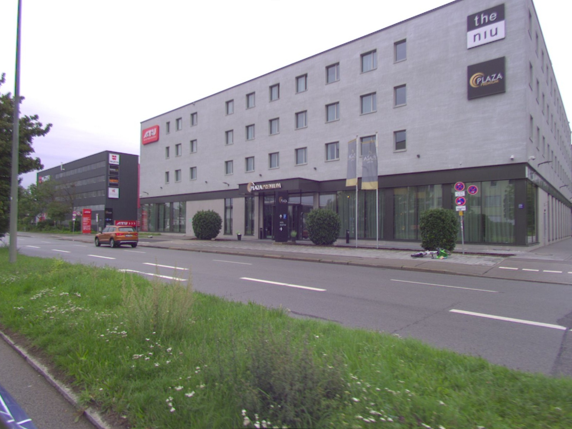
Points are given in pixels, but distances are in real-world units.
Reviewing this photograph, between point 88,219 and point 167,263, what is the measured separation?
142 ft

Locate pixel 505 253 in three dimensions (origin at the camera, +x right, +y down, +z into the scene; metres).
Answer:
(11.68, 2.00, 19.30)

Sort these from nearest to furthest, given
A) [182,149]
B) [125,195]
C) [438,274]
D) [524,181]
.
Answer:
[438,274] → [524,181] → [182,149] → [125,195]

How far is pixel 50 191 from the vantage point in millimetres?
59527

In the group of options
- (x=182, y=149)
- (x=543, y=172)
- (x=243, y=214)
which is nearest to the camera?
(x=543, y=172)

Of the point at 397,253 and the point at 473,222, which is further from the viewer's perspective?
the point at 473,222

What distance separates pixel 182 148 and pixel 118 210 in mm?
19613

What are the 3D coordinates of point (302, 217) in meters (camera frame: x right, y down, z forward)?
(1.44, 0.24, 30.70)

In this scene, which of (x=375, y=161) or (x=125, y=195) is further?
(x=125, y=195)

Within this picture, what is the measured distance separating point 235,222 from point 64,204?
117ft

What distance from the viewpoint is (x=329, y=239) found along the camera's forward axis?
917 inches

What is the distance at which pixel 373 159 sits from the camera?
868 inches

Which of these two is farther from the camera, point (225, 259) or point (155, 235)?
point (155, 235)

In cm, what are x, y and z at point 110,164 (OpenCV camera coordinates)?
(-2687, -735, 5396)

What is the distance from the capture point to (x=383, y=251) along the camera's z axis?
19.4 m

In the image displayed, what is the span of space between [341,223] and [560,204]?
2711 cm

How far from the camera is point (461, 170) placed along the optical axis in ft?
73.6

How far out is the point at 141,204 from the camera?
57558 millimetres

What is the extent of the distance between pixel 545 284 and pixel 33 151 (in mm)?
21906

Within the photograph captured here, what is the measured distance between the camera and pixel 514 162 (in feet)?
67.7

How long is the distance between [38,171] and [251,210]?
19.0 meters

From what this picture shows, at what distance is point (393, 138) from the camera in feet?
83.4

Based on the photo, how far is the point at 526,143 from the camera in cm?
2024
